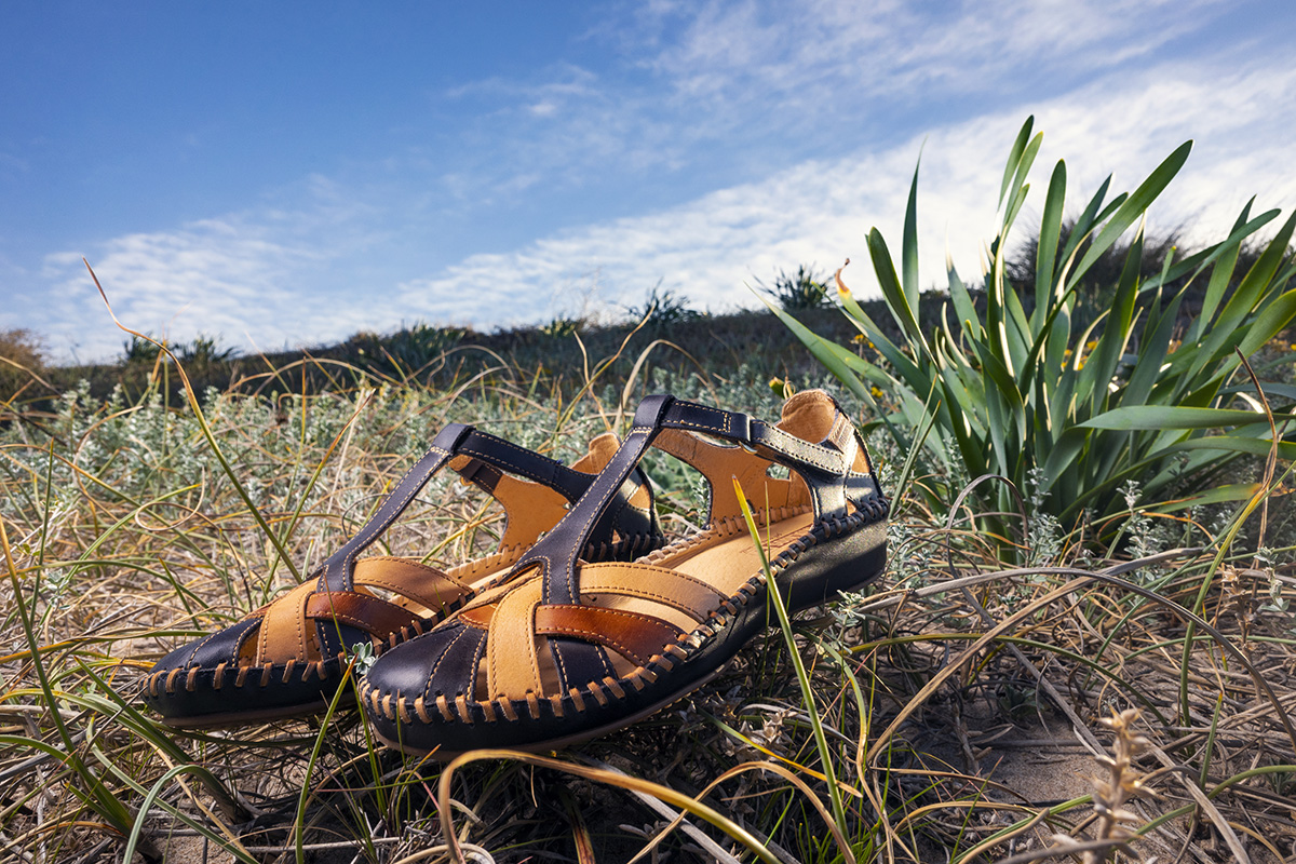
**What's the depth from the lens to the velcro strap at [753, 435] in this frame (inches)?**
13in

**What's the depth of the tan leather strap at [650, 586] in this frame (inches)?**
12in

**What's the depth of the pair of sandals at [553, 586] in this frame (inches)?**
11in

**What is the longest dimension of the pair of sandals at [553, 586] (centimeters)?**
27cm

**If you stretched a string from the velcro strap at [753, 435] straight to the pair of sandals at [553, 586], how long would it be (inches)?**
4in

